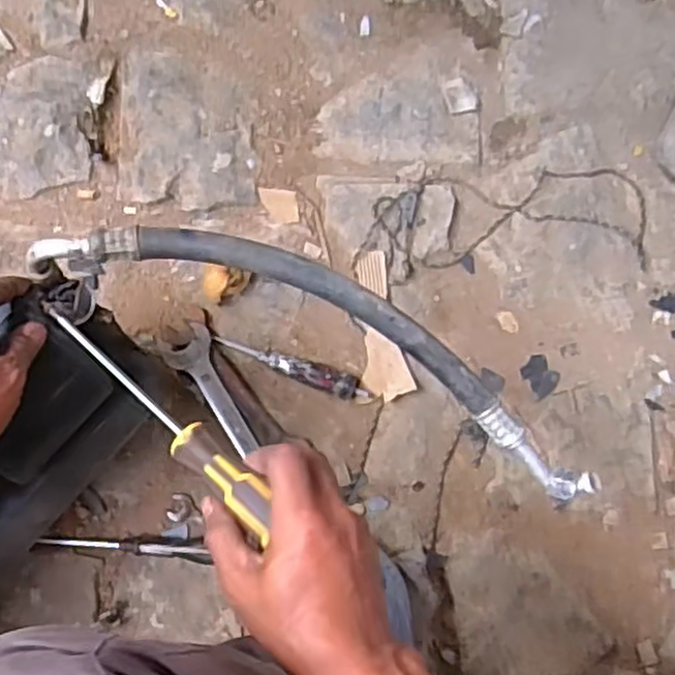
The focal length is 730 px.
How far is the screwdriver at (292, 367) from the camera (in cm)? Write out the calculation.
Edge pixels: (215, 335), (371, 396)
Actual size parallel to the image plane ~ 18.4 cm
Size in the image = sqrt((371 - 215)**2 + (396 - 335)**2) = 168 px
Distance from the camera = focal length * actual size / size in the image = 730 * 18.4 / 168 = 80.0 cm
